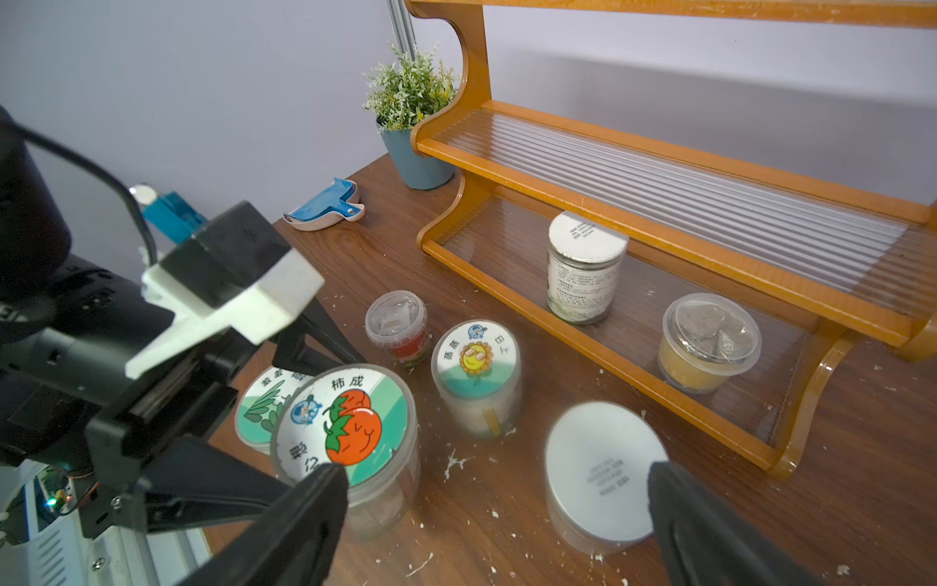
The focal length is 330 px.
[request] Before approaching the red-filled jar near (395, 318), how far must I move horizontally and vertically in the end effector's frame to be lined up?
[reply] 10.6 centimetres left; 10.9 centimetres down.
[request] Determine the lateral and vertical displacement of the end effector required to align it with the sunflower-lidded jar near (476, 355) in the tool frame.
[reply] 0.8 centimetres left; 10.0 centimetres down.
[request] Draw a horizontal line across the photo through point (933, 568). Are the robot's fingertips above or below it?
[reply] Above.
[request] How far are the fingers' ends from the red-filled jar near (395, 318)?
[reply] Approx. 31.2 centimetres.
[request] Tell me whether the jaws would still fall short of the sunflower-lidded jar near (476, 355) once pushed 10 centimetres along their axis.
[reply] Yes.
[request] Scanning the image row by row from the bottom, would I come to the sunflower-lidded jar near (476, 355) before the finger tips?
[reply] No.
